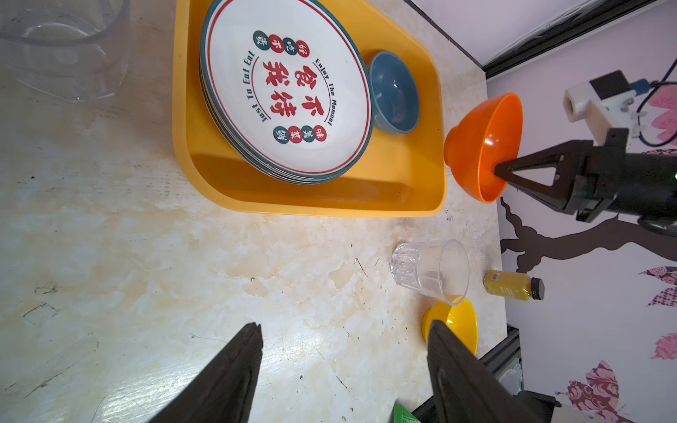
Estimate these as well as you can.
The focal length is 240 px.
fingertips to the blue bowl at 393,85 along approach axis (cm):
37.1
the orange bowl at 483,143 left-right relation to gripper:
right
vertical gripper jog to the blue bowl at 393,85 in wrist frame (cm; count up as positive):
+7.2
TCP vertical move in camera frame for the orange bowl at 483,143:
up
left or right from the gripper to the yellow bowl at 459,316:
right
required lateral move for the blue bowl at 393,85:
right
